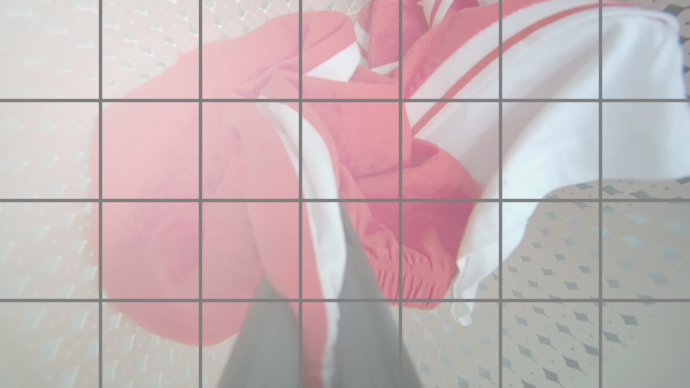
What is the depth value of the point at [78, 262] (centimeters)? Roughly 11.2 cm.
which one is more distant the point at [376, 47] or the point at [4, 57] The point at [376, 47].
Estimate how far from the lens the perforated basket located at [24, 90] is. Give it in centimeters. Roughly 8.2 cm.
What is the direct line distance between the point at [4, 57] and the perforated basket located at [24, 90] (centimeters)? Roughly 1.3 cm.
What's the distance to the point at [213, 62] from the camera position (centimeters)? Roughly 14.2 cm.
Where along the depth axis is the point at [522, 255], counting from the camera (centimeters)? Roughly 21.8 cm.
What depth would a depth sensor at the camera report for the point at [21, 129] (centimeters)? Roughly 8.5 cm.
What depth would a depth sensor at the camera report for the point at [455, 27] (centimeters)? Roughly 13.8 cm.
